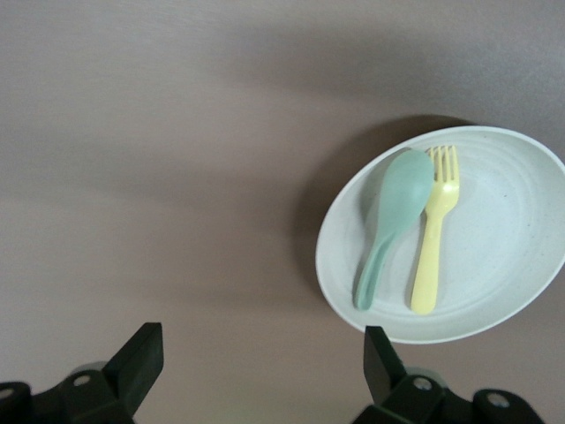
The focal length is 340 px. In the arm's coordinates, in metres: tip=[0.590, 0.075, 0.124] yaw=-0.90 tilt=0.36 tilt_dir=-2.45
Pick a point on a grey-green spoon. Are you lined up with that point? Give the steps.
Grey-green spoon: pixel (409, 176)
Going straight down, the gripper lands at: (270, 224)
Gap right in the picture ≈ 0.099 m
Gap up in the picture ≈ 0.048 m
Picture right, in the arm's axes = (cos(yaw), sin(yaw)) = (cos(-0.90), sin(-0.90)) = (0.622, -0.783)
Picture up, in the arm's axes = (-sin(yaw), cos(yaw)) = (0.783, 0.622)
Move = gap right × picture right + gap up × picture up = 0.099 × (0.622, -0.783) + 0.048 × (0.783, 0.622) = (0.099, -0.048) m
New position = tip + move = (0.590, 0.075) + (0.099, -0.048) = (0.689, 0.027) m
Length of the move = √(0.099² + (-0.048)²) = 0.110 m
Lined up (within 0.02 m)? 0.110 ≥ 0.02, so no
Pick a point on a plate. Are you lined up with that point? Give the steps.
Plate: pixel (503, 240)
Going straight down, the gripper lands at: (270, 224)
Gap right in the picture ≈ 0.198 m
Gap up in the picture ≈ -0.021 m
Picture right, in the arm's axes = (cos(yaw), sin(yaw)) = (cos(-0.90), sin(-0.90)) = (0.622, -0.783)
Picture up, in the arm's axes = (-sin(yaw), cos(yaw)) = (0.783, 0.622)
Move = gap right × picture right + gap up × picture up = 0.198 × (0.622, -0.783) + (-0.021) × (0.783, 0.622) = (0.107, -0.168) m
New position = tip + move = (0.590, 0.075) + (0.107, -0.168) = (0.697, -0.093) m
Length of the move = √(0.107² + (-0.168)²) = 0.199 m
Lined up (within 0.02 m)? 0.199 ≥ 0.02, so no
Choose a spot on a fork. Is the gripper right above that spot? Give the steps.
Fork: pixel (444, 196)
Going straight down, the gripper lands at: (270, 224)
Gap right in the picture ≈ 0.131 m
Gap up in the picture ≈ 0.029 m
Picture right, in the arm's axes = (cos(yaw), sin(yaw)) = (cos(-0.90), sin(-0.90)) = (0.622, -0.783)
Picture up, in the arm's axes = (-sin(yaw), cos(yaw)) = (0.783, 0.622)
Move = gap right × picture right + gap up × picture up = 0.131 × (0.622, -0.783) + 0.029 × (0.783, 0.622) = (0.104, -0.085) m
New position = tip + move = (0.590, 0.075) + (0.104, -0.085) = (0.694, -0.010) m
Length of the move = √(0.104² + (-0.085)²) = 0.134 m
Lined up (within 0.02 m)? 0.134 ≥ 0.02, so no
